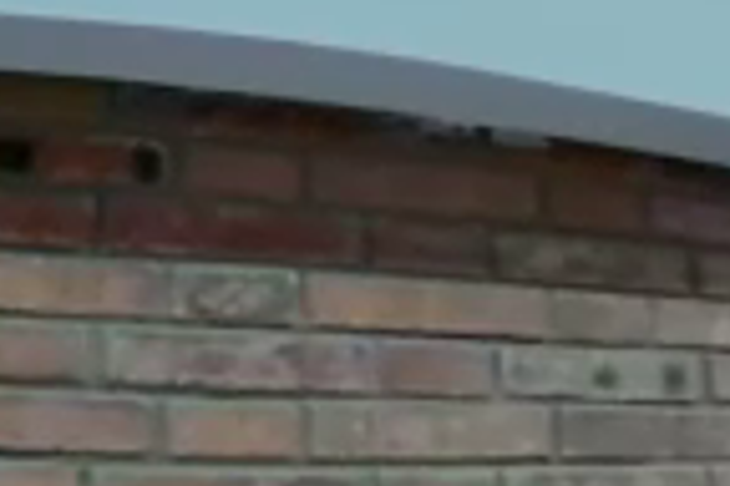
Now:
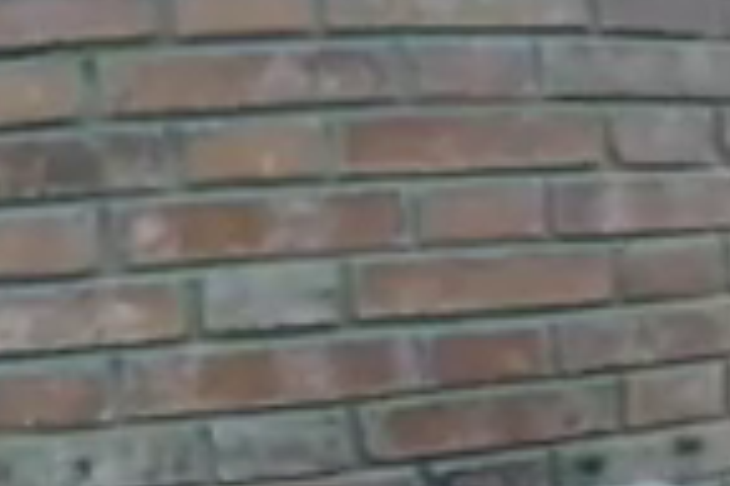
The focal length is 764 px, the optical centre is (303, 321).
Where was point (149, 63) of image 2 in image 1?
[141, 478]
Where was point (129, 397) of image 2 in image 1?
out of view
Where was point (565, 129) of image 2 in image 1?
out of view
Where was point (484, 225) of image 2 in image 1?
out of view
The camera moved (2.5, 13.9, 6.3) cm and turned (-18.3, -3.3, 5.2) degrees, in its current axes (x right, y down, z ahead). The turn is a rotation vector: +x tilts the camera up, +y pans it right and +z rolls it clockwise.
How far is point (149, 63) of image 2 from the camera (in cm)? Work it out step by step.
Same point in image 1: (141, 478)
Lens distortion: too large to triangulate
Depth ≈ 56.7 cm
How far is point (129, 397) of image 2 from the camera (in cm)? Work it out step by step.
Same point in image 1: out of view, so can't triangulate
Depth ≈ 59.0 cm
